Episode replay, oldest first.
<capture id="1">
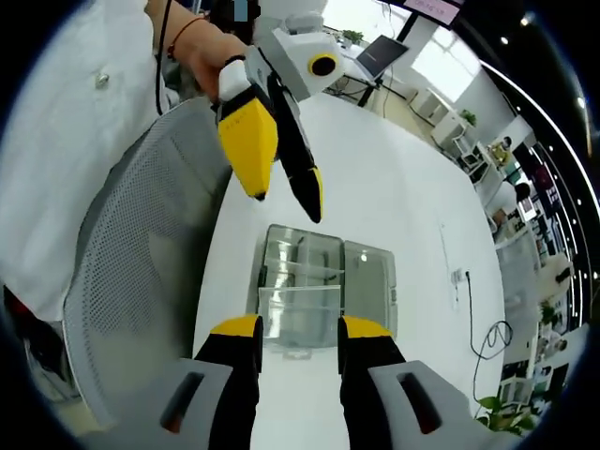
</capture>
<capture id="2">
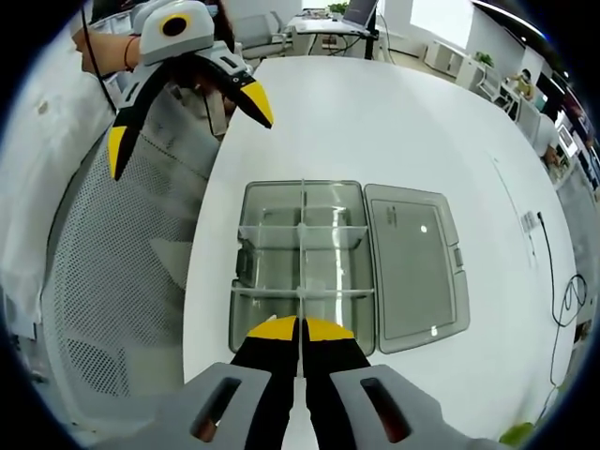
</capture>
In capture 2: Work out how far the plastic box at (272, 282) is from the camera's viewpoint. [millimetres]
199 millimeters.
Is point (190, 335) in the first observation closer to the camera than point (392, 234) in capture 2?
Nope.
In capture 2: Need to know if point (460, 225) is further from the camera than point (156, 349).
Yep.
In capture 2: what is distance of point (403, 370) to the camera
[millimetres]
150 millimeters.
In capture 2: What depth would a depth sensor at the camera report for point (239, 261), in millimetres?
169 millimeters.
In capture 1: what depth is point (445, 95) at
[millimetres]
3141 millimeters.
